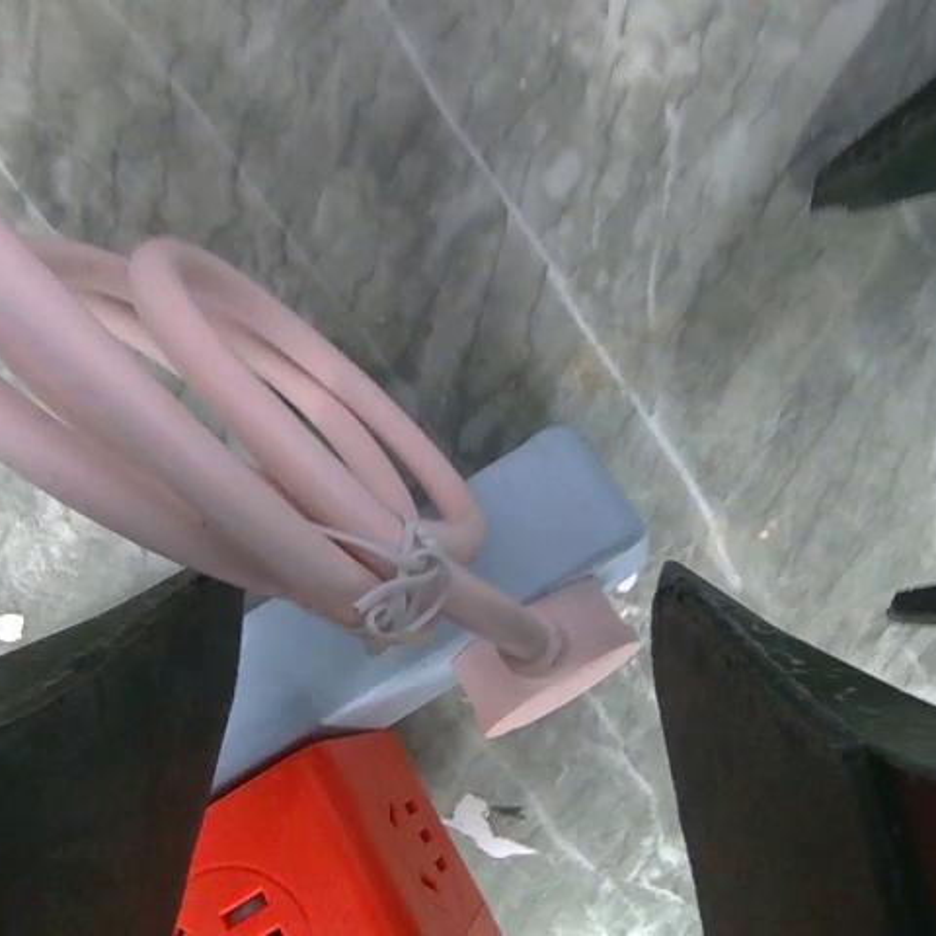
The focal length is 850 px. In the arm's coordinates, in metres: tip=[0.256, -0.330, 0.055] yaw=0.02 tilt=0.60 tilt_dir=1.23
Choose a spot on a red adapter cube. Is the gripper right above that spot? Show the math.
Red adapter cube: at (326, 858)
Going straight down, the gripper lands at: (447, 572)
Error right in the picture ≈ -0.024 m
Error up in the picture ≈ -0.042 m
Picture right, in the arm's axes = (cos(yaw), sin(yaw)) = (cos(0.02), sin(0.02)) = (1.000, 0.020)
Picture up, in the arm's axes = (-sin(yaw), cos(yaw)) = (-0.020, 1.000)
Move = error right × picture right + error up × picture up = -0.024 × (1.000, 0.020) + (-0.042) × (-0.020, 1.000) = (-0.023, -0.042) m
Goal = tip + move = (0.256, -0.330) + (-0.023, -0.042) = (0.233, -0.372) m
Distance to move = √((-0.023)² + (-0.042)²) = 0.048 m
Lined up (within 0.02 m)? 0.048 ≥ 0.02, so no
